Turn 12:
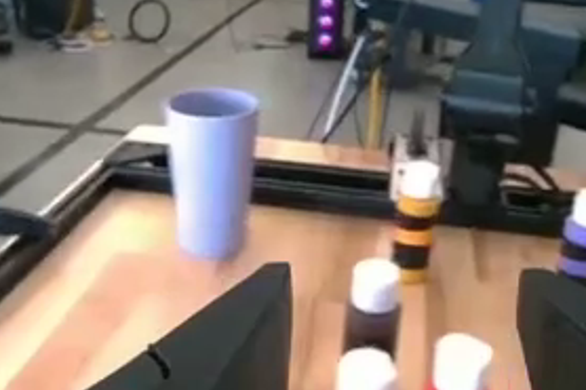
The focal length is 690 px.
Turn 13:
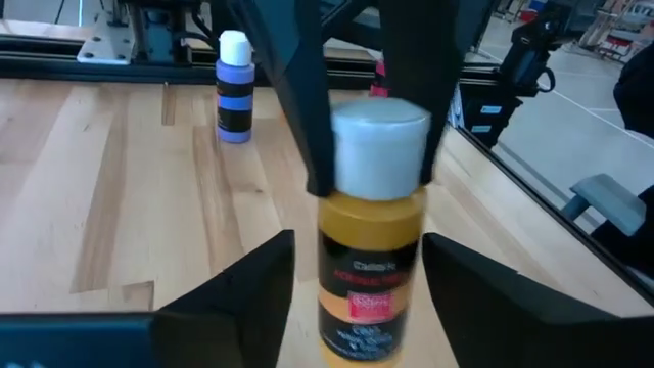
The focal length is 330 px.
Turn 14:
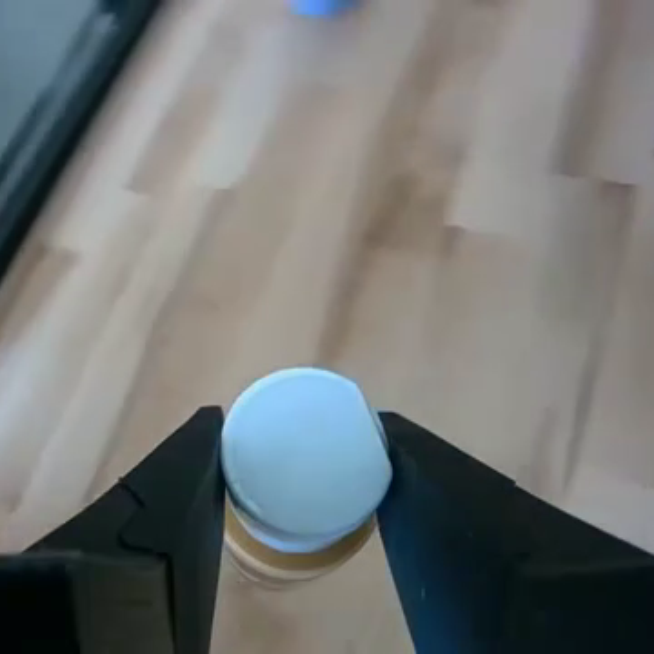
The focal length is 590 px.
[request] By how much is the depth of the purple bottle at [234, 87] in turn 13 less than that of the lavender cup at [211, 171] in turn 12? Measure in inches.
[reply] 10.1
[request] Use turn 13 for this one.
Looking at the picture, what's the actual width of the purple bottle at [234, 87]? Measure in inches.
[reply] 1.3
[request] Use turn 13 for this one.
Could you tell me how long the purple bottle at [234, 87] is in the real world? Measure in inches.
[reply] 4.0
